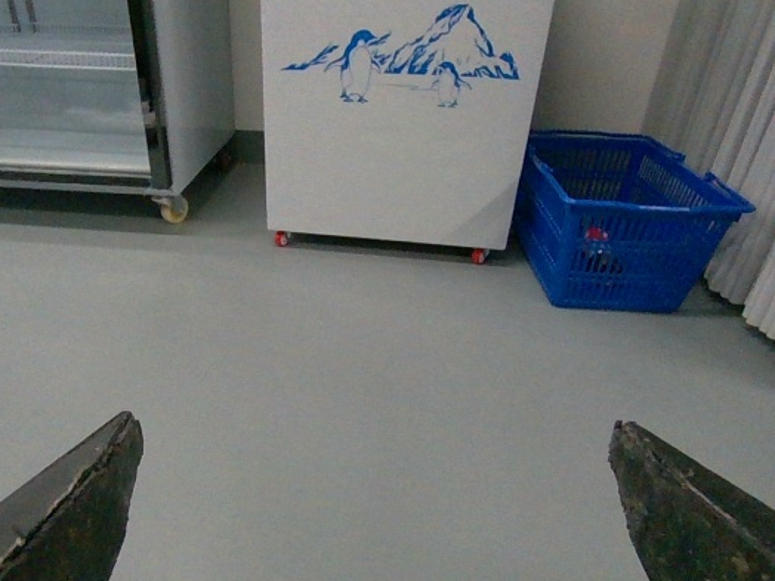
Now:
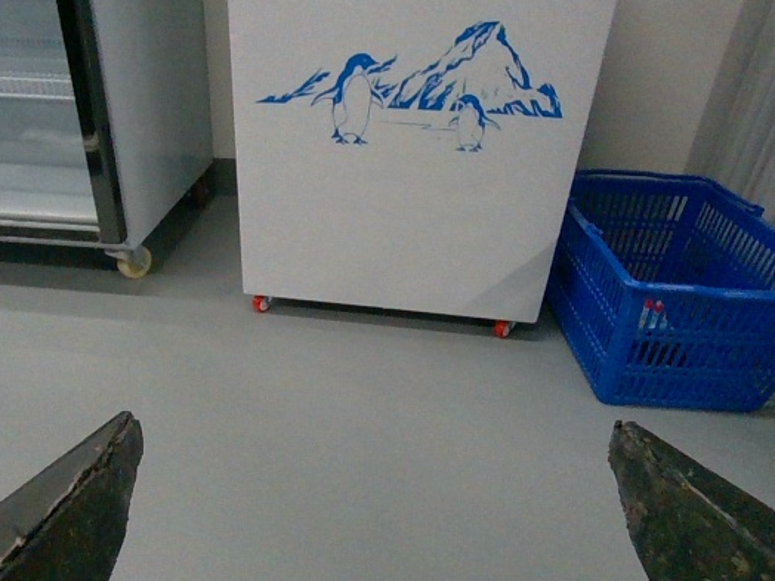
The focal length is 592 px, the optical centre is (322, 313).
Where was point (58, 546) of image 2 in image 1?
on the gripper
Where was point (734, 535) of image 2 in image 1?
on the gripper
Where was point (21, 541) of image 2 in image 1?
on the gripper
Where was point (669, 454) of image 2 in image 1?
on the gripper
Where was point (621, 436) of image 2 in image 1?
on the gripper
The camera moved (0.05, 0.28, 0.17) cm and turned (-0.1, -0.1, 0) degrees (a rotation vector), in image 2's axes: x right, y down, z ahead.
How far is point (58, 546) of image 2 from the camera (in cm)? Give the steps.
Match in image 1: it moves with the camera, so can't triangulate
Depth ≈ 7.4 cm
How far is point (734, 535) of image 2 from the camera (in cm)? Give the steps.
Match in image 1: it moves with the camera, so can't triangulate
Depth ≈ 7.4 cm
